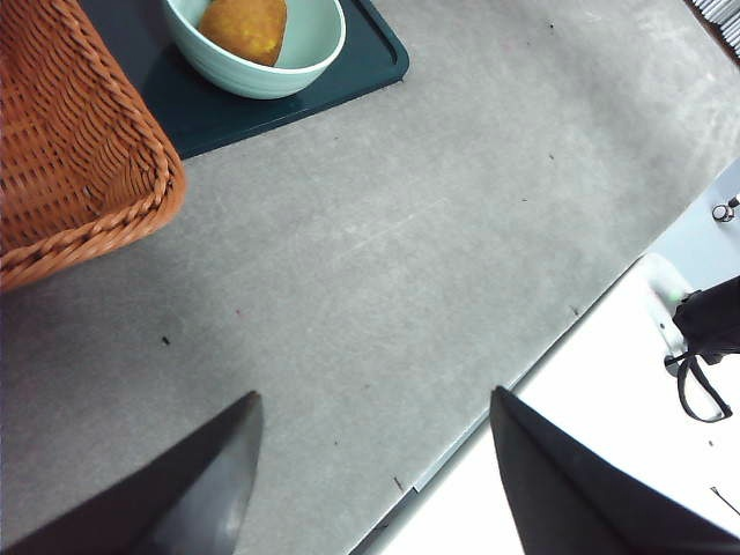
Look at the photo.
Range to the wicker basket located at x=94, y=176, in centimeters?
28.7

Which direction and how far sideways to align the fingertips with the bowl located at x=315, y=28, in centimeters?
4.8 left

The bowl — how far ahead of the fingertips along the approach axis, in centimeters?
31.9

The wicker basket: left or right of the hand?
left

